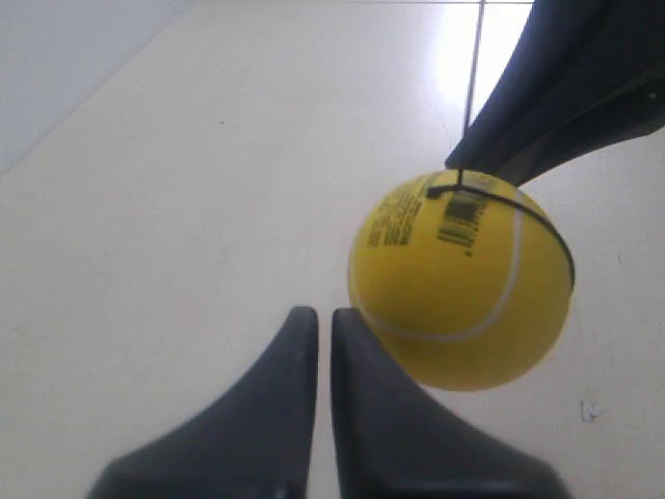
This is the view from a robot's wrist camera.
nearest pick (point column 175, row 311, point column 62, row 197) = point column 175, row 311
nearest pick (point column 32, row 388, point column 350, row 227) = point column 32, row 388
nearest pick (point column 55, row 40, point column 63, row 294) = point column 63, row 294
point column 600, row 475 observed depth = 23.8 cm
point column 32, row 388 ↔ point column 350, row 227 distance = 22.6 cm
